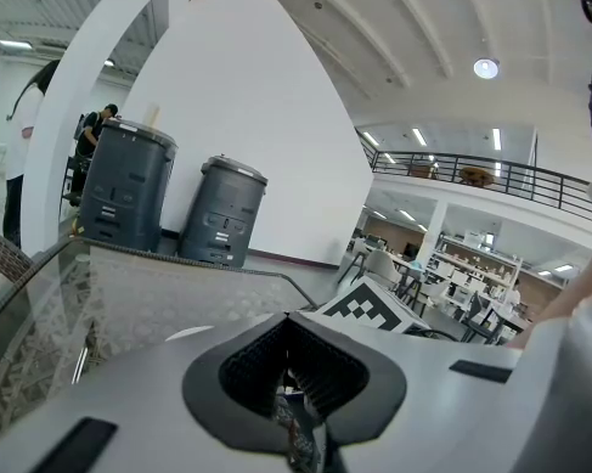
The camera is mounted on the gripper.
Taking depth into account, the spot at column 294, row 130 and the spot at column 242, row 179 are 4.2 ft apart.
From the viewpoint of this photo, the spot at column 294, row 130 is 7.1 ft away.
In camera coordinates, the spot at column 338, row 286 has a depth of 9.1 ft.
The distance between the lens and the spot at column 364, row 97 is 18.3 ft.
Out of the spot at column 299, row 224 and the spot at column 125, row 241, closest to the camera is the spot at column 125, row 241.
